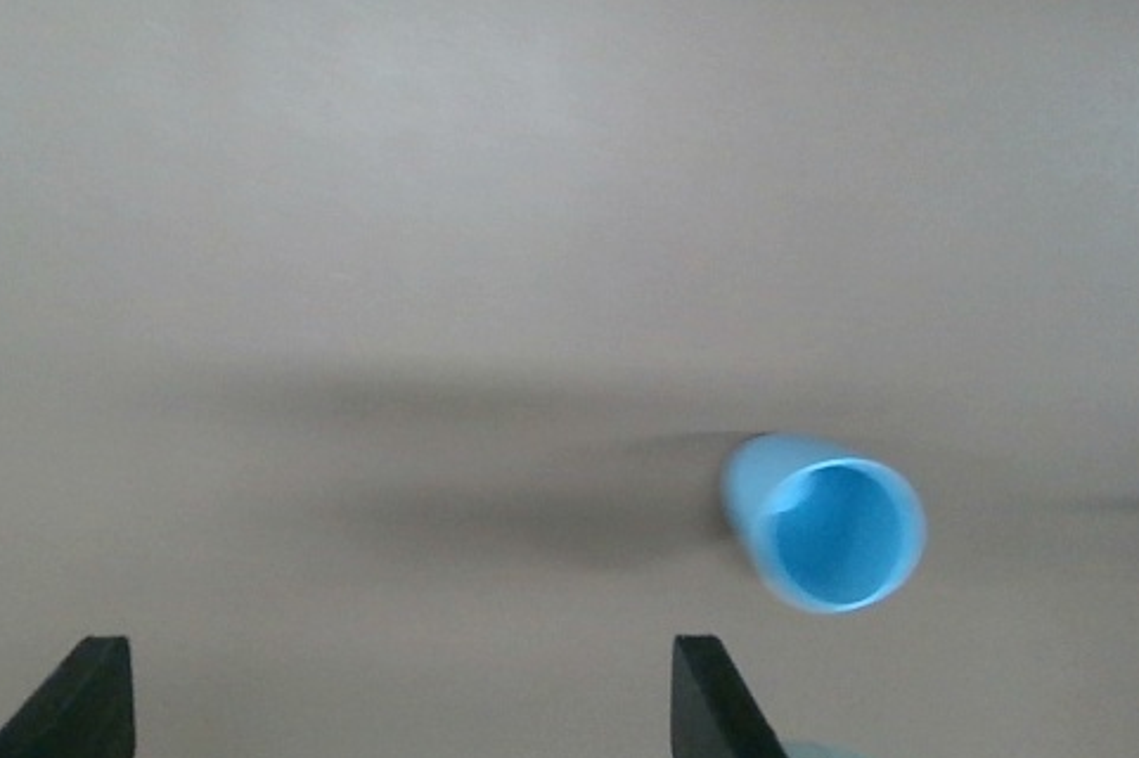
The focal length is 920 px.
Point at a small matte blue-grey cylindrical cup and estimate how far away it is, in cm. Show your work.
Position in the image: (829, 529)
Opposite edges: (723, 486), (916, 566)
Span in the image = √((916 - 723)² + (566 - 486)²) = 209 px
Physical span ≈ 10.8 cm
Depth = focal length · physical span / span in the image = 920 · 10.8 / 209 = 47.5 cm
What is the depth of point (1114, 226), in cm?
53.1
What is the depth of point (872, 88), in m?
0.518
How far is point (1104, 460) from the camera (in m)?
0.554
